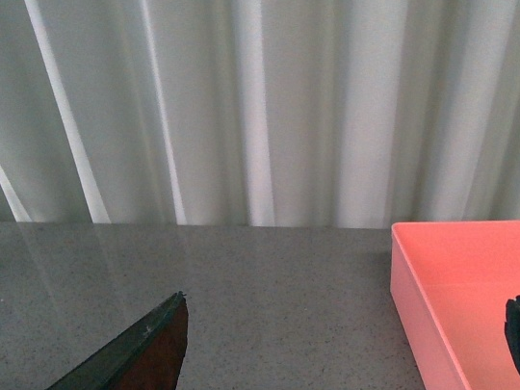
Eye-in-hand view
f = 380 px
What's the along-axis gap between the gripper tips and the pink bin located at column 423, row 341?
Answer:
About 0.203 metres along the axis.
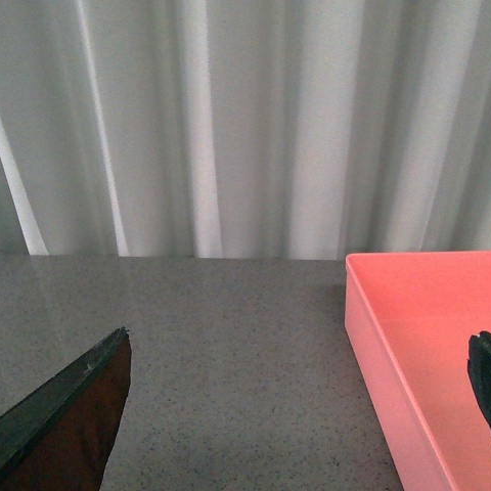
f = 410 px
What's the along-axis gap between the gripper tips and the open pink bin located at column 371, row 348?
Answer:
About 0.235 metres along the axis.
